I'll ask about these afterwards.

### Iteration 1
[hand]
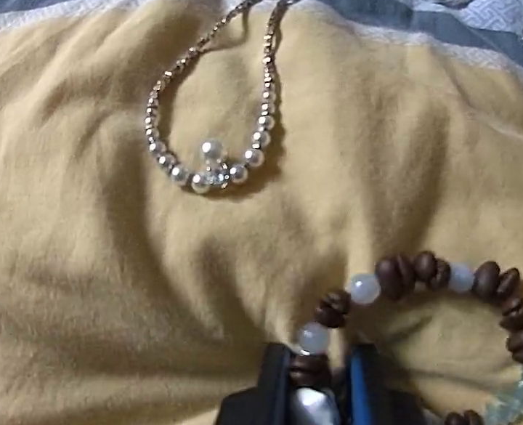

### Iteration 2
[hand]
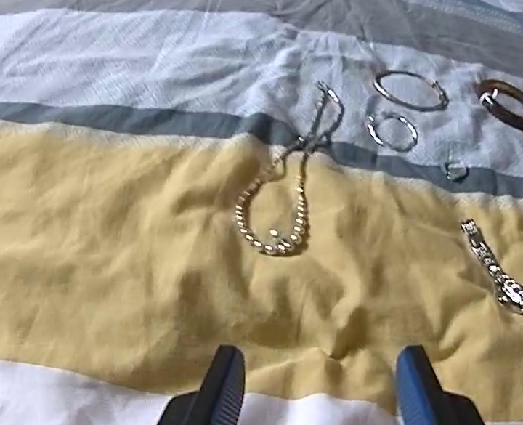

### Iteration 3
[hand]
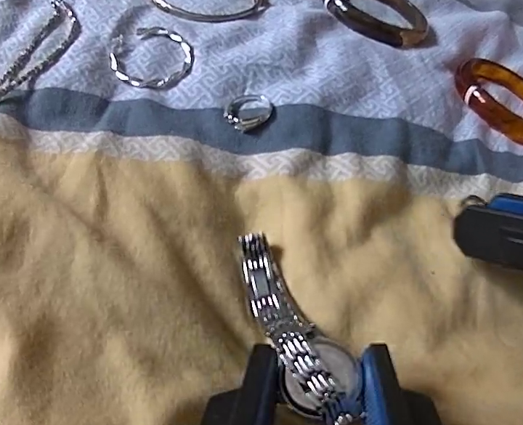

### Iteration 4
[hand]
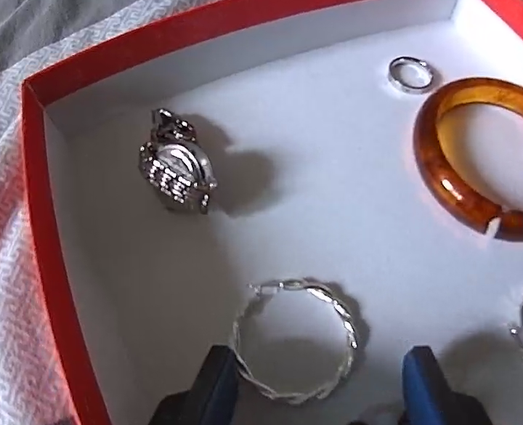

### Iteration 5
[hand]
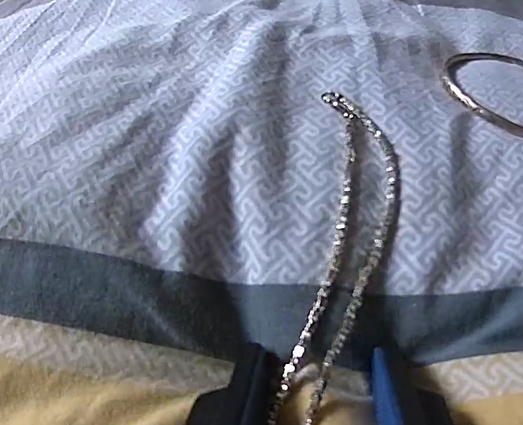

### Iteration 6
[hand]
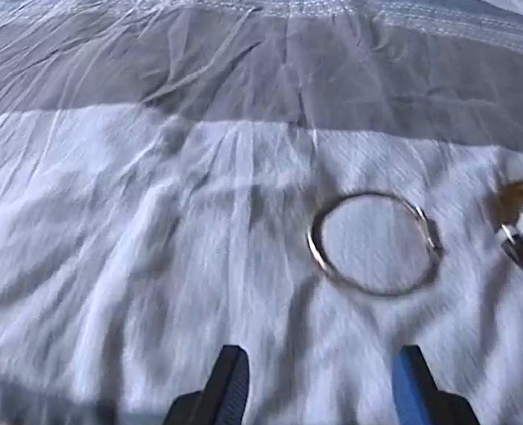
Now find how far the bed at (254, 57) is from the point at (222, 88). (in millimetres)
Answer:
About 47 millimeters
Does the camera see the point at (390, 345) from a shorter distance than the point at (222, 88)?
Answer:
Yes
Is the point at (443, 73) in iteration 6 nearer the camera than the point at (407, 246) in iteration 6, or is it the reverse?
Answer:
The point at (407, 246) in iteration 6
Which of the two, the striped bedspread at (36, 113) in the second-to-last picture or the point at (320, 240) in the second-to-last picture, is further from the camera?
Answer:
The striped bedspread at (36, 113) in the second-to-last picture
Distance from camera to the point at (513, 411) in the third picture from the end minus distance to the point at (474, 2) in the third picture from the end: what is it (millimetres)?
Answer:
About -69 millimeters
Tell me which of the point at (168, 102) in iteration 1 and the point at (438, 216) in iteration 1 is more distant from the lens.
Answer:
The point at (168, 102) in iteration 1
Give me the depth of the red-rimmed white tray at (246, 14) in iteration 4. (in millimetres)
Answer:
About 165 millimeters
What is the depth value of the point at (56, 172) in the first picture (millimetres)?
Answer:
About 124 millimeters
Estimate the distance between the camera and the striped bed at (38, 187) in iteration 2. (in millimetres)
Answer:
About 272 millimeters
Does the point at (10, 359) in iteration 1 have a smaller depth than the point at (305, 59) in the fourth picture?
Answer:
Yes
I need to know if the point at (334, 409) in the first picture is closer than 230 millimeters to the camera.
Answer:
Yes
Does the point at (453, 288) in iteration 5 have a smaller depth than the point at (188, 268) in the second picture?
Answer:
Yes
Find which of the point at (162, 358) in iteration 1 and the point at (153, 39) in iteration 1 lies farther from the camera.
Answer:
The point at (153, 39) in iteration 1
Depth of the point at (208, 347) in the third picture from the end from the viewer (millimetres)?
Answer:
About 130 millimeters
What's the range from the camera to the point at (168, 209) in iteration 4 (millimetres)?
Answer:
About 154 millimeters
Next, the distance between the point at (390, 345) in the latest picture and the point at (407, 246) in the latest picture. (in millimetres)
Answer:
About 57 millimeters
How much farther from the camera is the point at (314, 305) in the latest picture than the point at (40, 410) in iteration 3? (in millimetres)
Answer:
104 millimeters
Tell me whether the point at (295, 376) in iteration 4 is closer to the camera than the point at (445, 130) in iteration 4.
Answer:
Yes
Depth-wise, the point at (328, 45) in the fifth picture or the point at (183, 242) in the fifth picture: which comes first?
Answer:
The point at (183, 242) in the fifth picture
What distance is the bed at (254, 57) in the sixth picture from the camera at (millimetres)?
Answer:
About 329 millimeters
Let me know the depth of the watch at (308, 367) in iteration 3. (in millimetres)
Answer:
About 118 millimeters
